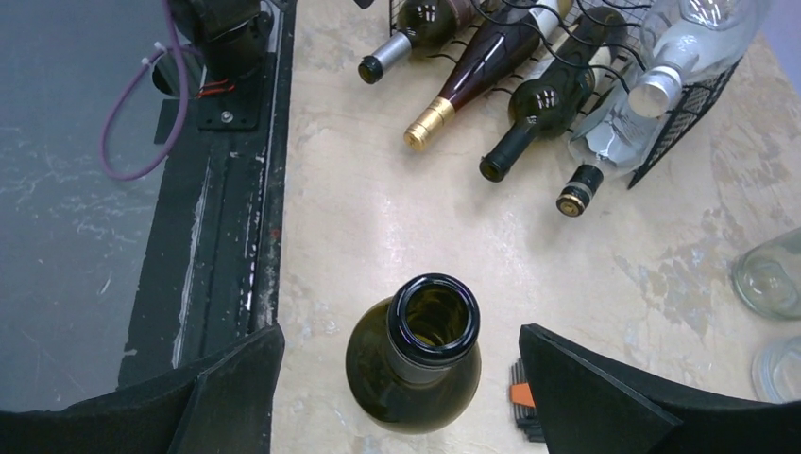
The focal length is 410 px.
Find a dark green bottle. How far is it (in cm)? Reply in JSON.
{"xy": [549, 98], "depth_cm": 44.4}
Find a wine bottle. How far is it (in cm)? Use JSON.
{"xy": [502, 46], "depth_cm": 48.7}
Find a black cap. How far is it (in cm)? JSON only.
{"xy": [579, 189], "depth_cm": 40.5}
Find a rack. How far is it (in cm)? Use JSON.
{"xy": [702, 94], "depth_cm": 38.8}
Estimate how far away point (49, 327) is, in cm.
38.3
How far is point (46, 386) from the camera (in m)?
0.362
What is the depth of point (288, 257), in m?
0.433
